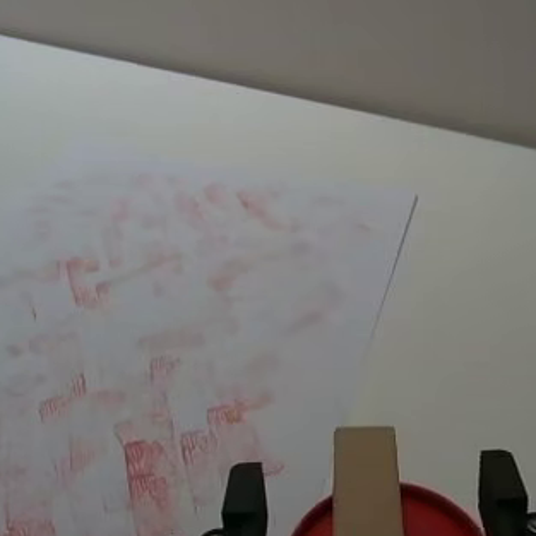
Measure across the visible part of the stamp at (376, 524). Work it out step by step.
True size ≈ 1.6 cm
Edge pixels: (333, 524), (403, 524)
Apparent size = 403 − 333 = 70 px
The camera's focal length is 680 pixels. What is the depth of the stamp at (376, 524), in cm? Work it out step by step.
Distance from the camera = focal length × true size ÷ apparent size = 680 × 1.6 ÷ 70 = 15.5 cm
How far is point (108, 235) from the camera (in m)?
0.339
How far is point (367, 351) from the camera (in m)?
0.281
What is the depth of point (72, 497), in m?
0.221
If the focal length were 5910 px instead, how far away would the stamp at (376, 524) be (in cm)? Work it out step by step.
Distance from the camera = focal length × true size ÷ apparent size = 5910 × 1.6 ÷ 70 = 135.1 cm
